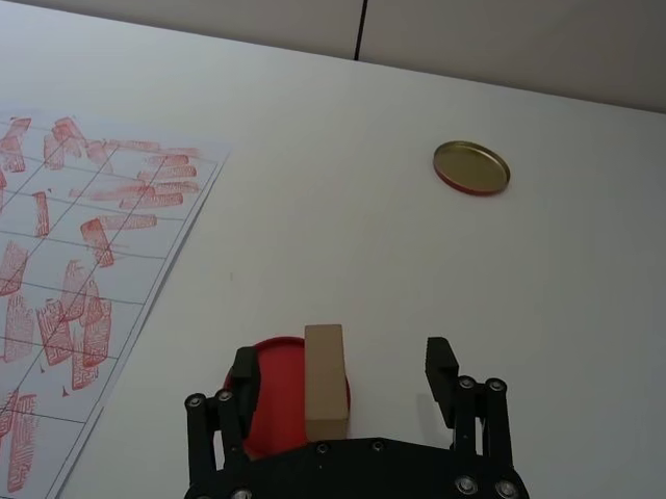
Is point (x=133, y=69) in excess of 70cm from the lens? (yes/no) no
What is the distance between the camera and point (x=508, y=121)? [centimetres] 38.4
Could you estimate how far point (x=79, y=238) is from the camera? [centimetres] 26.1
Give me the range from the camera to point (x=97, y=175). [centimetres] 29.3
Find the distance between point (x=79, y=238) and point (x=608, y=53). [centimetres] 49.6
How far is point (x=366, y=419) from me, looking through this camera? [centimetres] 21.7
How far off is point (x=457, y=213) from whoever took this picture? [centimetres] 31.0
